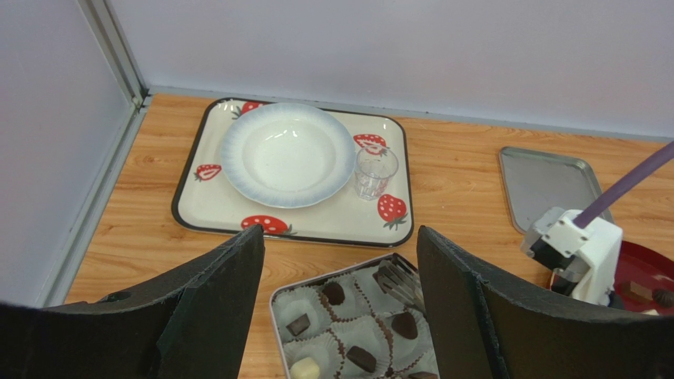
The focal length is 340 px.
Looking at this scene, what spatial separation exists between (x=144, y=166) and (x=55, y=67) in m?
0.17

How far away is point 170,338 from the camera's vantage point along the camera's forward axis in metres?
0.07

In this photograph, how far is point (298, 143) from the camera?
57.5 centimetres

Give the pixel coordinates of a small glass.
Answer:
(373,170)

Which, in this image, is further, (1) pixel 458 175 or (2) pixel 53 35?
(1) pixel 458 175

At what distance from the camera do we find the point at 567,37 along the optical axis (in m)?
0.56

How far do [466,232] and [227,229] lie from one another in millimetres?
367

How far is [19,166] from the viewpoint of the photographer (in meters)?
0.41

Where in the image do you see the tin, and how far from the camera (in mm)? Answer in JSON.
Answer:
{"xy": [273, 304], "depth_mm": 422}

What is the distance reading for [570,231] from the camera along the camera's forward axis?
23.5 centimetres

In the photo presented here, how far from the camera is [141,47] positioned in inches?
22.92

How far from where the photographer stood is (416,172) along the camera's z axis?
59.9 cm

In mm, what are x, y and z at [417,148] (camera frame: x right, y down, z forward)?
(140, -81, 630)

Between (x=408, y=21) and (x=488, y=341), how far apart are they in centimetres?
56.7

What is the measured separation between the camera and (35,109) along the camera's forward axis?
16.69 inches

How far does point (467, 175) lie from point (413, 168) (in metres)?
0.10

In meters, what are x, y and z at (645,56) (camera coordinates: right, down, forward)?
(0.531, -0.238, 0.591)

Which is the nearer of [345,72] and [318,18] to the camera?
[318,18]
